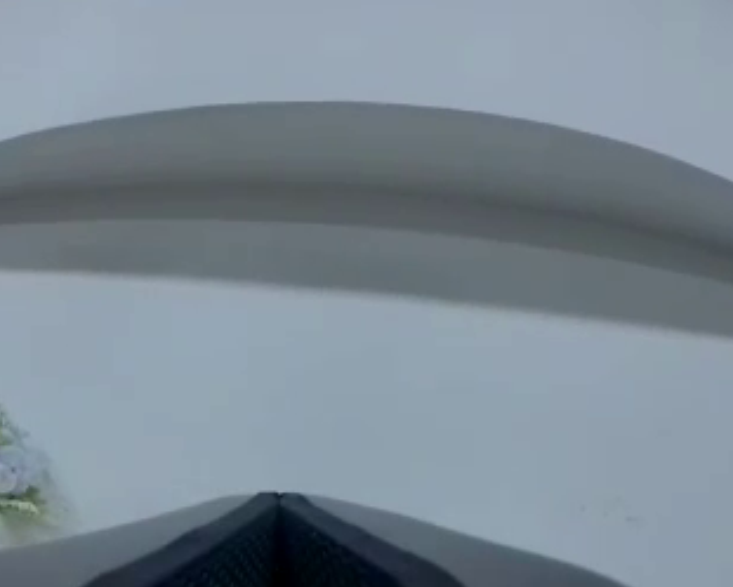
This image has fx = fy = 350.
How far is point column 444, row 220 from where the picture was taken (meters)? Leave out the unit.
0.527

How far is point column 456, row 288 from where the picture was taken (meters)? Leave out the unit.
0.495

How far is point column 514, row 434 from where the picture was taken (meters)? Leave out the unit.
0.438

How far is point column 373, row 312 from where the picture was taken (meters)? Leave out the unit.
0.474

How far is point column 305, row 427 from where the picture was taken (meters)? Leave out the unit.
0.418

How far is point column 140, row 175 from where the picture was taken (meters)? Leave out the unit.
0.483

